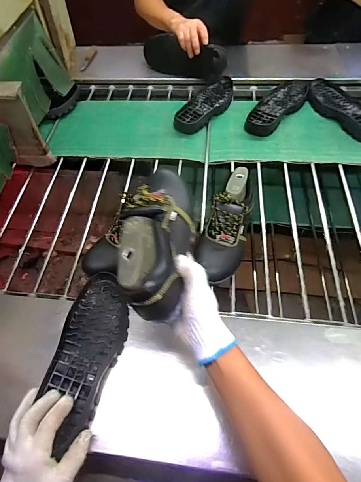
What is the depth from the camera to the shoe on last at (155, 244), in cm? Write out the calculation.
Edges: (159, 169), (152, 321)
Real size parallel to the image plane ≈ 22.8 cm
Apparent size = √((159 - 152)² + (321 - 169)²) = 152 px
Focal length ≈ 300 px
Distance = focal length × real size / apparent size = 300 × 22.8 / 152 = 45.0 cm
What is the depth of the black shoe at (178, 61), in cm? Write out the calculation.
Edges: (143, 48), (225, 68)
Real size parallel to the image plane ≈ 28.3 cm
Apparent size = √((225 - 143)² + (68 - 48)²) = 84 px
Distance = focal length × real size / apparent size = 300 × 28.3 / 84 = 101.1 cm
